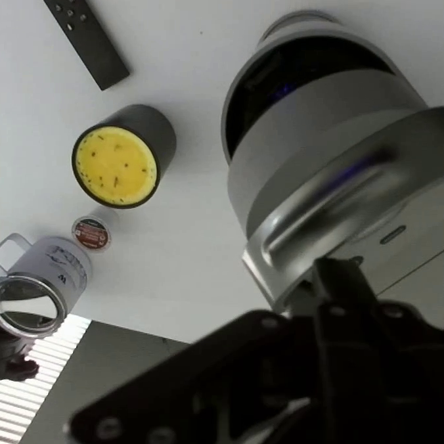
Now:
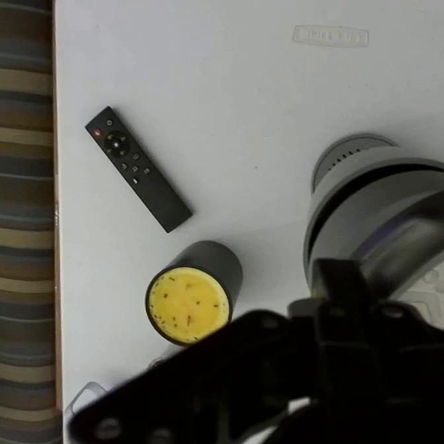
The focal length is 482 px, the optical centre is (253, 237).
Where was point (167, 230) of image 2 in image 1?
[101, 87]
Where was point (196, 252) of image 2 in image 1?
[130, 115]
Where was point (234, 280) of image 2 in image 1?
[166, 148]
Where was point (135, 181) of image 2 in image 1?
[69, 27]
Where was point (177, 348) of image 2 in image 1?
[104, 209]
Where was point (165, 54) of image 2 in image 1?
out of view
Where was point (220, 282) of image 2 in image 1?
[150, 147]
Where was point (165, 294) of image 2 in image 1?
[93, 153]
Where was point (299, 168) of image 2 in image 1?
[245, 40]
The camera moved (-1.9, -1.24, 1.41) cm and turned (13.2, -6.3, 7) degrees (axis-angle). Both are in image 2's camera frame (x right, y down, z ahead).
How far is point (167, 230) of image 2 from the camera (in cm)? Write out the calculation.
Same point in image 1: (101, 87)
Lens distortion: small
Corrected for the turn = (101, 87) rotated by (-13.2, 6.3, -7) degrees = (153, 220)
Shift in x = 153 - 167 = -14 px
Pixels from centre = 153 - 253 = -100 px
Depth = (focal length · move right - pixels from centre · move ahead) / shift = (482 · (-1.9) - (-100) · 1.41) / (-14) = (-915.8 - (-141)) / (-14) = -774.8 / (-14) = 55.3 cm
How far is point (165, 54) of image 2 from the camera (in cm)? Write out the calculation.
Same point in image 1: out of view, so can't triangulate
Depth ≈ 51.9 cm
